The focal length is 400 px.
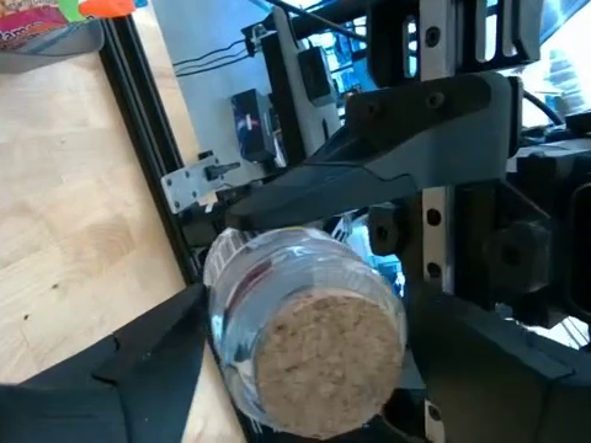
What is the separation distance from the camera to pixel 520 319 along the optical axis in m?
0.147

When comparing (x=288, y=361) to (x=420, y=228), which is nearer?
(x=288, y=361)

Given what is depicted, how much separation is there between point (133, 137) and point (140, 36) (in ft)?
0.554

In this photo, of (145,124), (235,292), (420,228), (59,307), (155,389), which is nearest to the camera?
(155,389)

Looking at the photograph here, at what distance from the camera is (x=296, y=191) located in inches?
4.22

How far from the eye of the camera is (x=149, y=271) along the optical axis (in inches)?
18.52

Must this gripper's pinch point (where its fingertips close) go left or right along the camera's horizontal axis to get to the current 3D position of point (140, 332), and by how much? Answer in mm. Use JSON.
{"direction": "left", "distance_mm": 31}

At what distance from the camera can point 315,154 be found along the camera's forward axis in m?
0.133

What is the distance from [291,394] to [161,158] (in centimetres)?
51.1

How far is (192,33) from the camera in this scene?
2.658 metres

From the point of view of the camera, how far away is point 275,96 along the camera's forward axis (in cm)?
88.3

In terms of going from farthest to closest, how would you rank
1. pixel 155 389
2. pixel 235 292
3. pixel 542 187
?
pixel 542 187, pixel 235 292, pixel 155 389

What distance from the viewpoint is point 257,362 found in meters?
0.078

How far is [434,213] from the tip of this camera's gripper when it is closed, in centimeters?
6.8

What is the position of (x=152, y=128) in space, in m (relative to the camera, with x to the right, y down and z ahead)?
(-0.196, -0.127, 0.532)

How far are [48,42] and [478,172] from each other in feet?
1.049

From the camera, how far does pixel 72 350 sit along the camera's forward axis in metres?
0.340

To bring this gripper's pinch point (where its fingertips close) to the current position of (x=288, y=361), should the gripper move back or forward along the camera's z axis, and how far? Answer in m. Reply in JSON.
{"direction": "back", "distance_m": 0.031}

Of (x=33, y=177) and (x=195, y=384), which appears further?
(x=33, y=177)

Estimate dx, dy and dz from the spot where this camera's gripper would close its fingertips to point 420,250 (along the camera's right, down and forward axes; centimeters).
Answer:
(4.6, -0.9, 5.0)

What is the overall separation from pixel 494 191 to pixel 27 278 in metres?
0.341

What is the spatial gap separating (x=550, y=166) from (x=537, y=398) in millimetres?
94

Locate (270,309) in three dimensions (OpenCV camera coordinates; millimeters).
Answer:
(-5, 17, 79)

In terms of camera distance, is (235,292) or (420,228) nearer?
(235,292)

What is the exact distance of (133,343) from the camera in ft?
0.225

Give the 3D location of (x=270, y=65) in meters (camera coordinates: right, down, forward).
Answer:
(-0.057, -0.343, 0.879)

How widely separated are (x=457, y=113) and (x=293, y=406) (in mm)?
92
